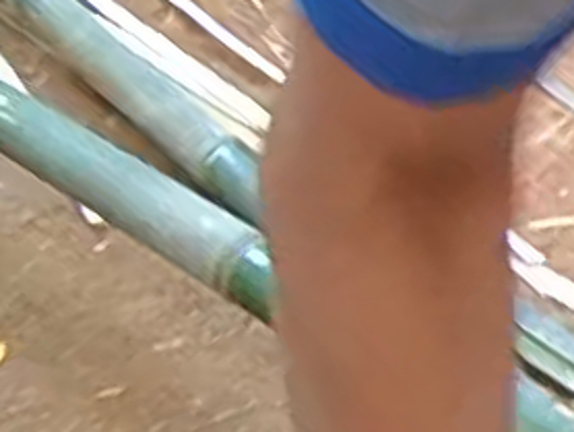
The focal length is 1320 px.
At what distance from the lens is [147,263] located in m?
1.480

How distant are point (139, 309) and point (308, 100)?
1128mm

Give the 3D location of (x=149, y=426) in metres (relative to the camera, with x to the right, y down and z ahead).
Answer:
(-0.134, 0.205, 1.276)

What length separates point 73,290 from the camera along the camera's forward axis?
4.851 ft

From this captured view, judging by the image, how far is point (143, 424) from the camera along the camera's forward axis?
128.3 centimetres

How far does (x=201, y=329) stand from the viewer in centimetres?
137.3

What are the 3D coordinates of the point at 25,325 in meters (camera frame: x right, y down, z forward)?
(-0.286, 0.119, 1.432)

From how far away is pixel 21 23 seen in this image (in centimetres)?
190.4

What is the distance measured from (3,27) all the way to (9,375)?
0.708 meters

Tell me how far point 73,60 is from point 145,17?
138mm

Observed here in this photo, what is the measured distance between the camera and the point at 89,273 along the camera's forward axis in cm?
149.9

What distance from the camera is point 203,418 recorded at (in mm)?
1279

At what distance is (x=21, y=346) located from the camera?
1401 millimetres

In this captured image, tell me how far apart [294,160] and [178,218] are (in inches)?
30.47

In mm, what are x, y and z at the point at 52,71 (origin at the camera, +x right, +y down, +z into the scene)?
(-339, -209, 1918)

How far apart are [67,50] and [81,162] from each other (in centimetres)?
74.4

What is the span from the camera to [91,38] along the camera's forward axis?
6.315ft
